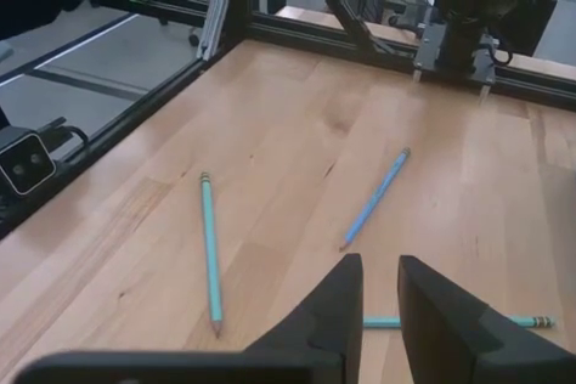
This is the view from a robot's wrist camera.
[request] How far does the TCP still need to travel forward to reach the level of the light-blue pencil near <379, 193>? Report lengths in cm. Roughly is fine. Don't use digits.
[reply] Thirty centimetres
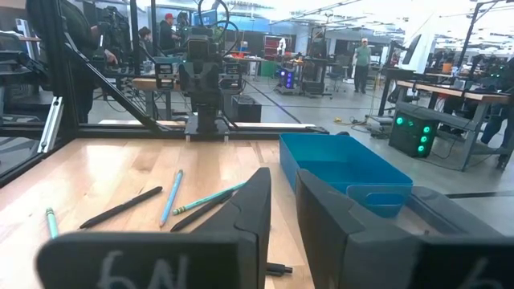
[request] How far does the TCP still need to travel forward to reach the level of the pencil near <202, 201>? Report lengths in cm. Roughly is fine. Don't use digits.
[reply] Twenty-eight centimetres
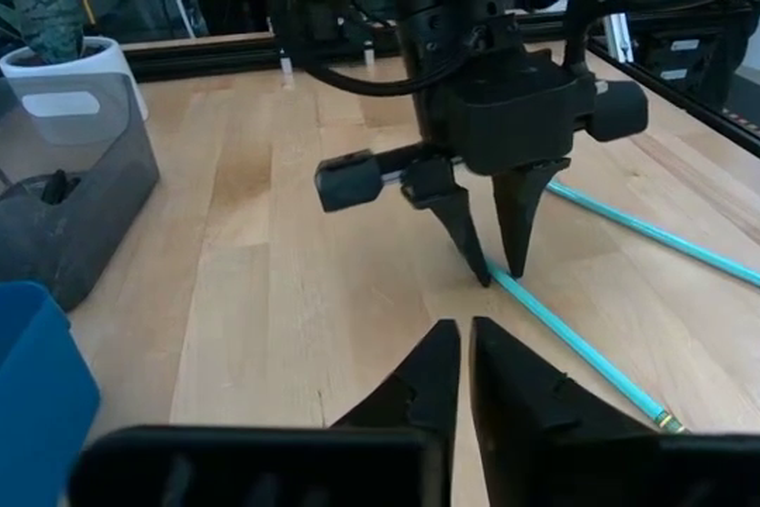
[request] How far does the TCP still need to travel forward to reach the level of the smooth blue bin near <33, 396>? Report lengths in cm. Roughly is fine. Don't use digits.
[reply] Five centimetres
